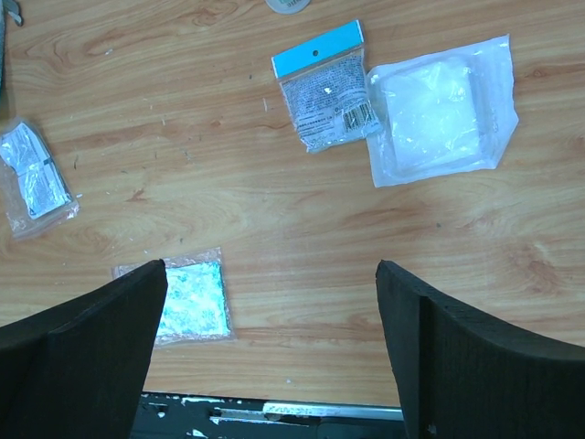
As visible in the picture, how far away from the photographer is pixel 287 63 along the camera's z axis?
33.5 centimetres

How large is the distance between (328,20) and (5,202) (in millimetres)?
404

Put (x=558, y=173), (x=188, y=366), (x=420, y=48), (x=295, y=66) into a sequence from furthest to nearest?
1. (x=188, y=366)
2. (x=295, y=66)
3. (x=420, y=48)
4. (x=558, y=173)

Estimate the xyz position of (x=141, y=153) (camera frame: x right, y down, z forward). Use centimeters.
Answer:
(-15.1, -6.6, 38.7)

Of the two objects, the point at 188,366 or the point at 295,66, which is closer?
the point at 295,66

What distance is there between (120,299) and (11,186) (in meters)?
0.424

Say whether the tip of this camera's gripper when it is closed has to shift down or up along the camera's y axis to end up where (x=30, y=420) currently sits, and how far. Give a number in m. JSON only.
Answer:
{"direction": "down", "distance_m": 0.018}

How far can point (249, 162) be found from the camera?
35.5 centimetres

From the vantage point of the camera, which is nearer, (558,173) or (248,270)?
(558,173)

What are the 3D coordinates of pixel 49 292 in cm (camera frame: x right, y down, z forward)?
(-27.3, 8.2, 43.5)

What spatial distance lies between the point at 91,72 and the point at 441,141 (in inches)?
13.66

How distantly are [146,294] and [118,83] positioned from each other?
1.094ft

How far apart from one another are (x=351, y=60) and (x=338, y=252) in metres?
0.157

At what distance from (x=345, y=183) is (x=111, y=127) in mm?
246

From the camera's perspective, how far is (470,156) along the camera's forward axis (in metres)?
0.290

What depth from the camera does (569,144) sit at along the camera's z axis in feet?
0.928

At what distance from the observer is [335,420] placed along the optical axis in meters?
0.347

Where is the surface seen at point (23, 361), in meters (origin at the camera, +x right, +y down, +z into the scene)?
(-0.047, 0.025, 0.068)

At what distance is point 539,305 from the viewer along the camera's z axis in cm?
29.6

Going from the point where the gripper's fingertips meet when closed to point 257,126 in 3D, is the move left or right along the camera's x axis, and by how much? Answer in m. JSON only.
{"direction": "left", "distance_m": 0.023}

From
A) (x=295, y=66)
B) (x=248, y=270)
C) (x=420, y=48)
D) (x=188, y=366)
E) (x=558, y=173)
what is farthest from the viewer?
(x=188, y=366)

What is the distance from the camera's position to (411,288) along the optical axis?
11.1cm

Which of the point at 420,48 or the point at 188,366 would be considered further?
the point at 188,366

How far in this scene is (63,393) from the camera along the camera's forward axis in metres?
0.080

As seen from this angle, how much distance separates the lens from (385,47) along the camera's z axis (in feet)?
1.032

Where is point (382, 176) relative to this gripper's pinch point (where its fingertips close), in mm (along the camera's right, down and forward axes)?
(81, -54, 170)

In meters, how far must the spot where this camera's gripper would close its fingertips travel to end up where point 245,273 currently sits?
0.219
